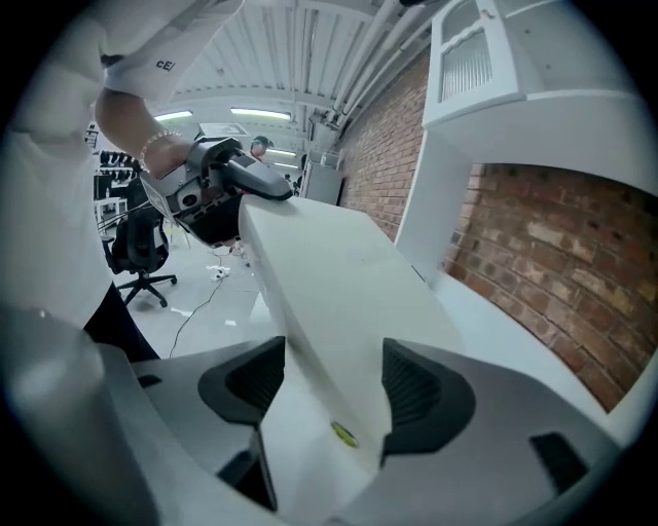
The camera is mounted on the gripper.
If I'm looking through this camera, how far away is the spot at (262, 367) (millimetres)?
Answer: Close to 65 millimetres.
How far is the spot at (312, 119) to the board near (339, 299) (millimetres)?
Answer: Estimated: 4017 millimetres.
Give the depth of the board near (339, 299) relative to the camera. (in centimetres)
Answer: Depth: 10.1 centimetres.
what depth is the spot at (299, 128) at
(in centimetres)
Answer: The spot at (299, 128) sits about 352.7 centimetres away.
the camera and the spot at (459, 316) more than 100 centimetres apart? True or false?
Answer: false
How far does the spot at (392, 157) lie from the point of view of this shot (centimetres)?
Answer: The spot at (392, 157) sits about 104.8 centimetres away.
